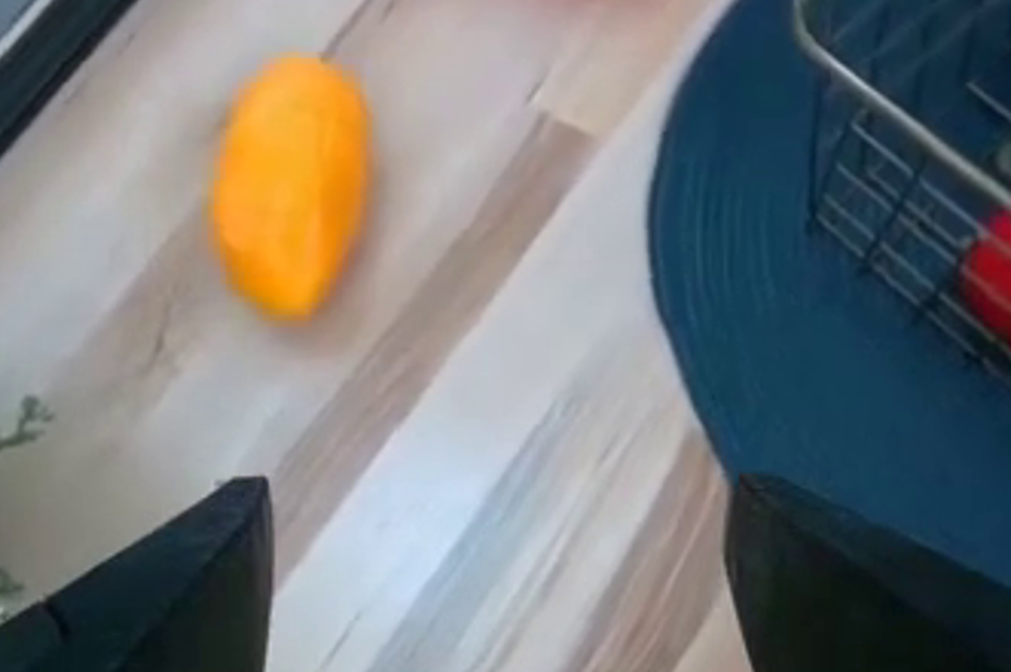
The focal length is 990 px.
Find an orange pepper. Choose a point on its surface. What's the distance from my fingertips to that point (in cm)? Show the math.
Where the fingertips would meet: at (499, 522), depth ~ 11.0 cm
Orange pepper: at (291, 184), depth ~ 37.2 cm
Forward = object depth - fingertip depth = 37.2 - 11.0 = 26.2 cm
Right of the fingertips ~ -5.3 cm
Down from the fingertips ~ -8.1 cm
Distance = sqrt(forward**2 + right**2 + down**2) = sqrt(26.2**2 + (-5.3)**2 + (-8.1)**2) = 27.9 cm
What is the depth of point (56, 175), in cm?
44.4
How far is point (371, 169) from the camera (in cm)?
42.4
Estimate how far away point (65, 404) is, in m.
0.408
